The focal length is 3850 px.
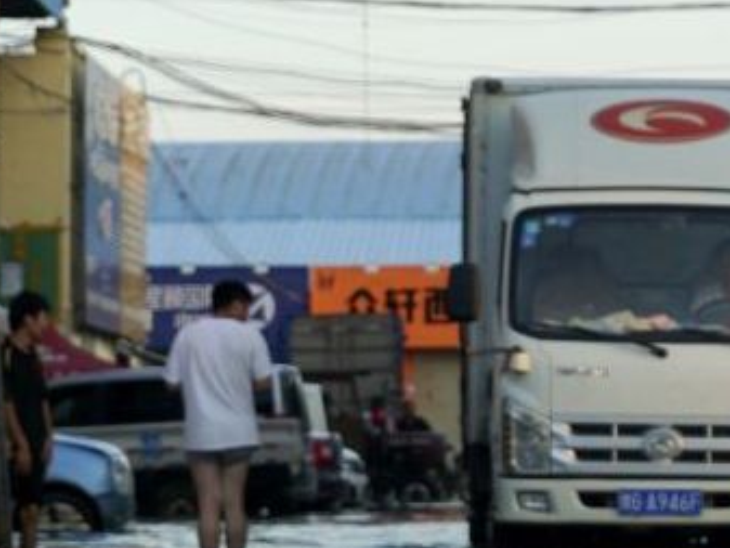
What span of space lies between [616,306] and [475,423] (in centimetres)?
154

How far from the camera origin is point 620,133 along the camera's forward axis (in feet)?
81.1

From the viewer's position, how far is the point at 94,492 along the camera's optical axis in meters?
32.2

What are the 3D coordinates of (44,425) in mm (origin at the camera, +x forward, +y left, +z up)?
(23642, 1937, -921)

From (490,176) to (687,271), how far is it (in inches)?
58.5

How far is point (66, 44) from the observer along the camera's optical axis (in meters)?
62.8

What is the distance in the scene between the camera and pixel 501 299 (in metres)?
24.5

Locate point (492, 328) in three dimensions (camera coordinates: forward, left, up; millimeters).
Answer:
(24713, -817, -347)

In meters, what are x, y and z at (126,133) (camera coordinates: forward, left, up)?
(69.61, 4.24, 2.52)

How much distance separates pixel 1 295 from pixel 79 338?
3.06 meters

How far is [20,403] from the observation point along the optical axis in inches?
928

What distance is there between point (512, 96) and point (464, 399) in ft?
8.13

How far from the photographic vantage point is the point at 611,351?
957 inches

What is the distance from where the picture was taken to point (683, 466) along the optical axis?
2423 cm

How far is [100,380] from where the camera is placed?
37912 millimetres

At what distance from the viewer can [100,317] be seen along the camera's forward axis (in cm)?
6604
